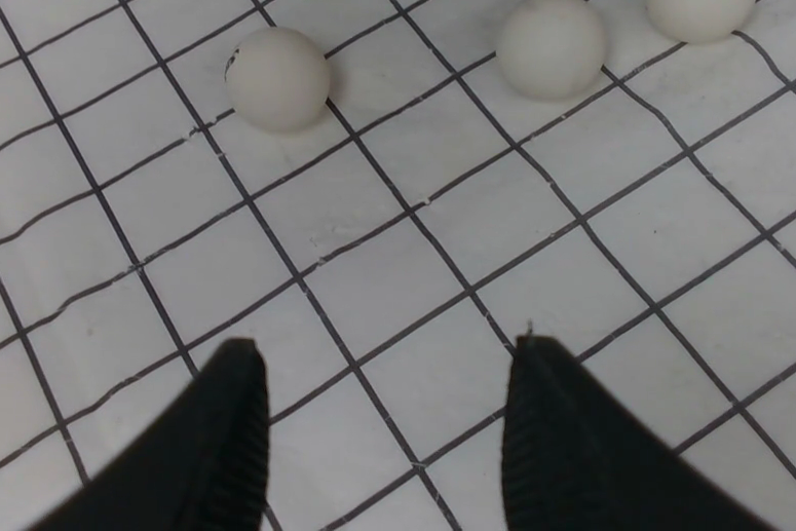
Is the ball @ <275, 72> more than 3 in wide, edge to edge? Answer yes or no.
No
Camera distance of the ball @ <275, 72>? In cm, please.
Its depth is about 33.8 cm.
